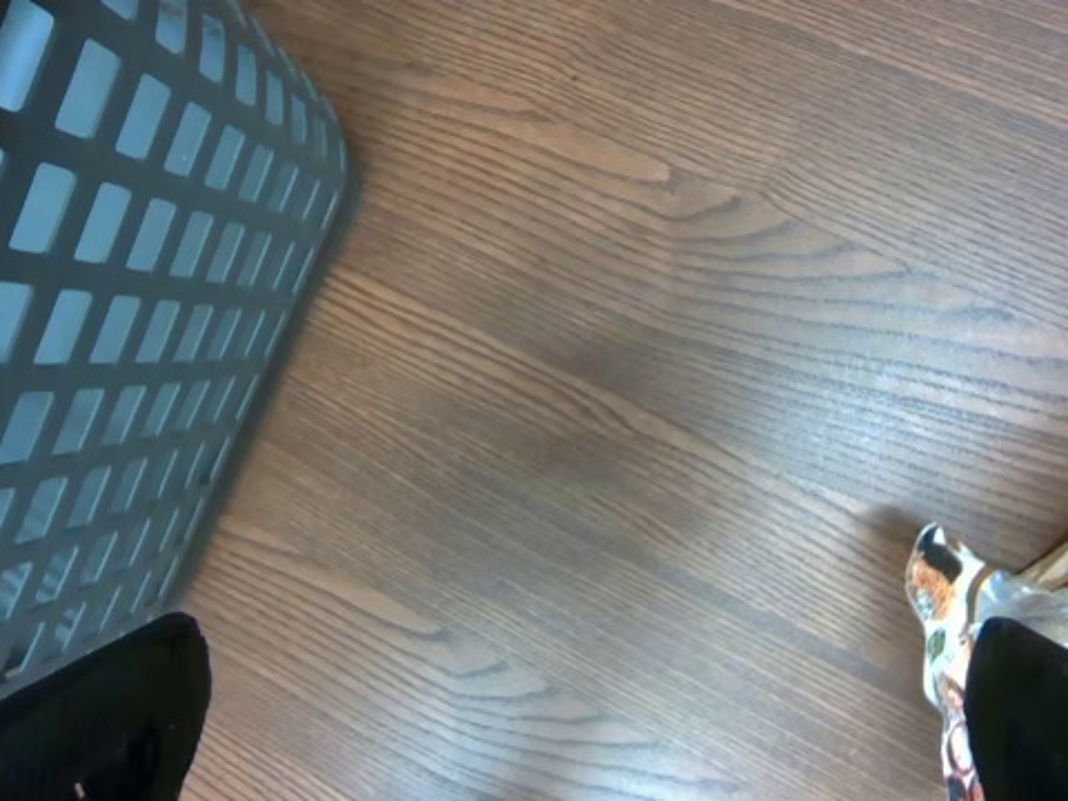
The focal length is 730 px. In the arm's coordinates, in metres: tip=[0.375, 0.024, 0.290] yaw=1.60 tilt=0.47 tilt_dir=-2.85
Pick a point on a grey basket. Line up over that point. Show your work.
Grey basket: pixel (114, 185)
Going straight down, the gripper lands at: (651, 463)
Error right in the picture: about -0.172 m
Error up in the picture: about 0.104 m
Picture right, in the arm's axes = (cos(yaw), sin(yaw)) = (cos(1.60), sin(1.60)) = (-0.029, 1.000)
Picture up, in the arm's axes = (-sin(yaw), cos(yaw)) = (-1.000, -0.029)
Move = error right * picture right + error up * picture up = -0.172 * (-0.029, 1.000) + 0.104 * (-1.000, -0.029) = (-0.099, -0.175) m
New position = tip + move = (0.375, 0.024) + (-0.099, -0.175) = (0.276, -0.151) m
Length of the move = sqrt((-0.099)^2 + (-0.175)^2) = 0.201 m
Already lined up (within 0.02 m)? 0.201 >= 0.02, so no
